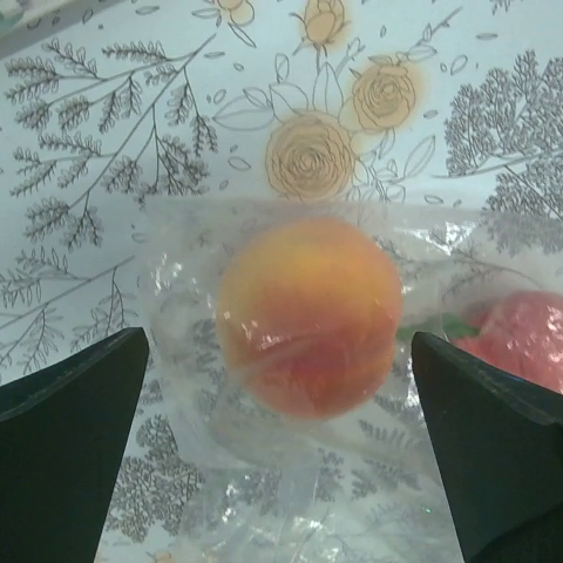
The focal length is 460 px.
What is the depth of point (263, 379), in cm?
17.1
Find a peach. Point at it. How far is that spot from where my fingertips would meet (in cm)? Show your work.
Where the fingertips would meet: at (277, 341), depth ≈ 14.9 cm
Peach: at (310, 299), depth ≈ 16.1 cm
Ahead = object depth - fingertip depth = 16.1 - 14.9 = 1.2 cm
Right of the fingertips ≈ 1.1 cm
Down from the fingertips ≈ -1.3 cm
Distance = √(ahead² + right² + down²) = √(1.2² + 1.1² + (-1.3)²) = 2.1 cm
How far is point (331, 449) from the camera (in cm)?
25.2
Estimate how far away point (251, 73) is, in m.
0.190
